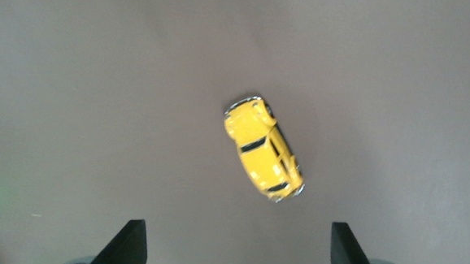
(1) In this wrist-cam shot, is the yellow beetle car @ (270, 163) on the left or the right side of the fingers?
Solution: Right
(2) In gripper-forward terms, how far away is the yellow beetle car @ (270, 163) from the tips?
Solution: 0.135 m
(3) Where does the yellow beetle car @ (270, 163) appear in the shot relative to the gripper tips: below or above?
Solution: Above
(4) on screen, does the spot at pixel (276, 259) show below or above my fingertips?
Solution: Below
